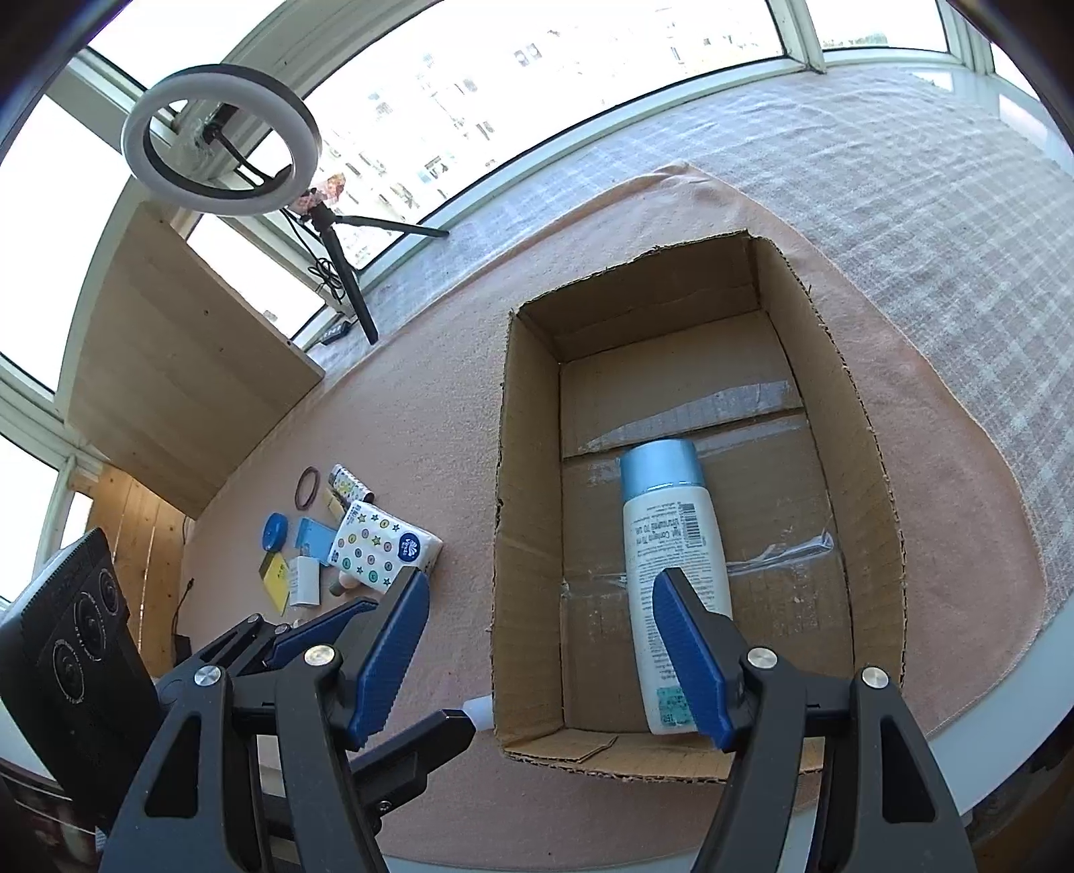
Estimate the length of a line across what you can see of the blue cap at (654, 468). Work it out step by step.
Physical span ≈ 4.1 cm
Opposite edges: (621, 475), (697, 460)
Span in the image = sqrt((697 - 621)^2 + (475 - 460)^2) = 77 px
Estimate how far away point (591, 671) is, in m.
0.204
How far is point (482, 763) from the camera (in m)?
0.212
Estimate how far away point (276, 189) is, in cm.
31.6
